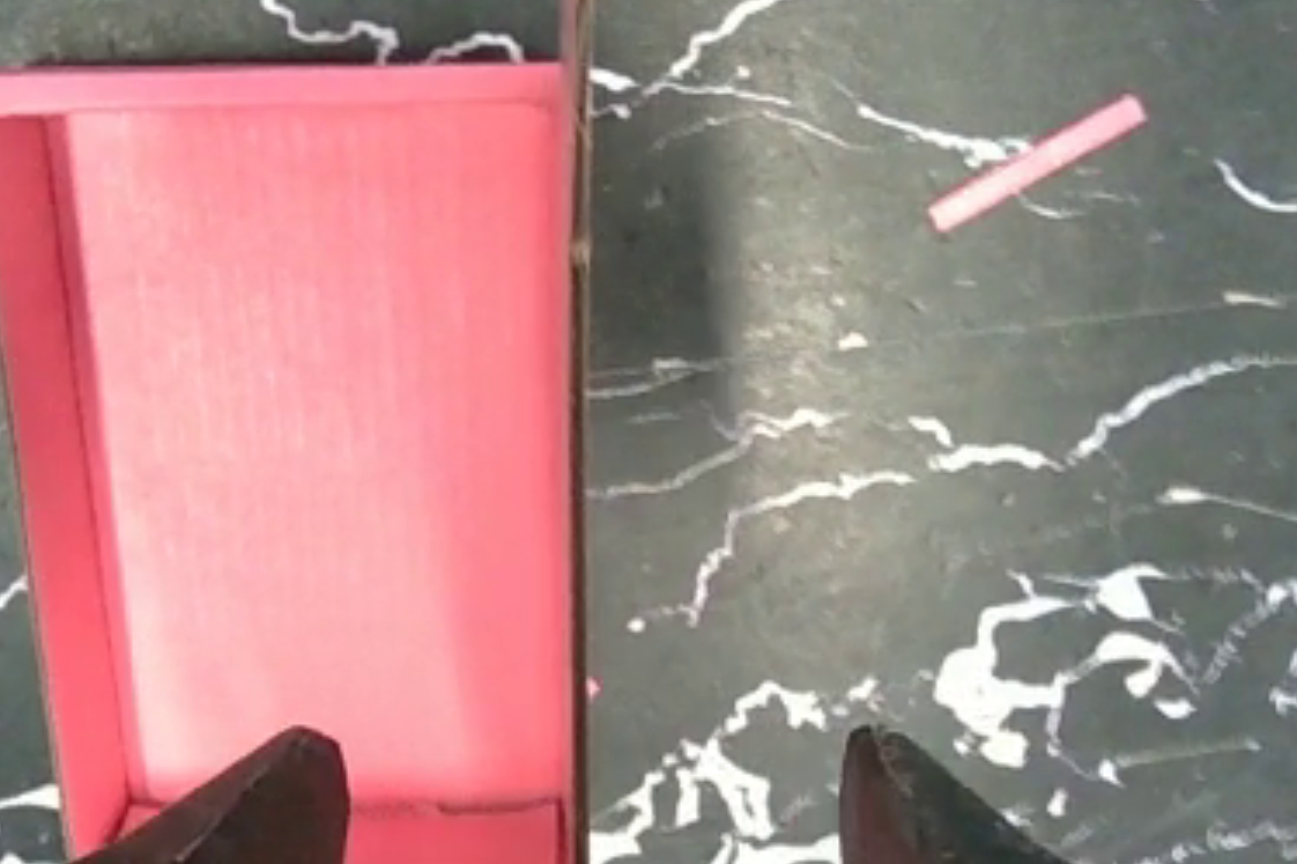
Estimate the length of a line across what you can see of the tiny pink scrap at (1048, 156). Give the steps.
True span ≈ 3.6 cm
Opposite edges: (931, 221), (1141, 105)
Span in pixels = √((1141 − 931)² + (221 − 105)²) = 240 px
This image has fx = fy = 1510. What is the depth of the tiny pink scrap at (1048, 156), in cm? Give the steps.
Distance = focal length × true span / span in pixels = 1510 × 3.6 / 240 = 22.6 cm
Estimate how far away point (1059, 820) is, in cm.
27.3
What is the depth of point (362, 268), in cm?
22.9
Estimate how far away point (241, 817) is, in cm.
11.4
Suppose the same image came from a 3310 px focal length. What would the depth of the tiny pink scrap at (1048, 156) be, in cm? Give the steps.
Distance = focal length × true span / span in pixels = 3310 × 3.6 / 240 = 49.6 cm
